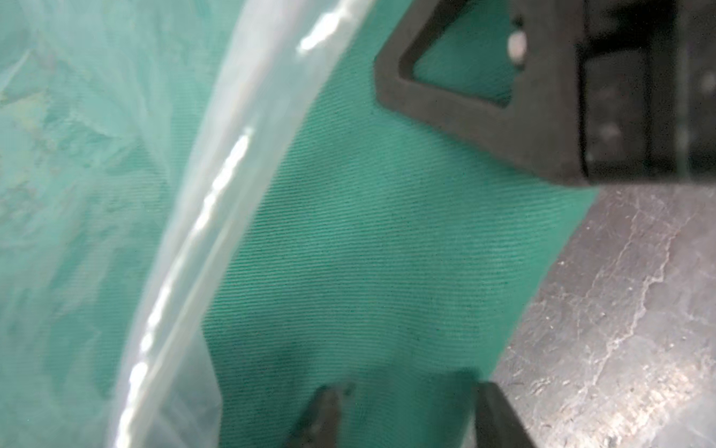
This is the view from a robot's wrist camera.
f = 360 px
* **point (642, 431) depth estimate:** 152 mm
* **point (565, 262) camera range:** 175 mm
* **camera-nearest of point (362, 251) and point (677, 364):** Point (362, 251)
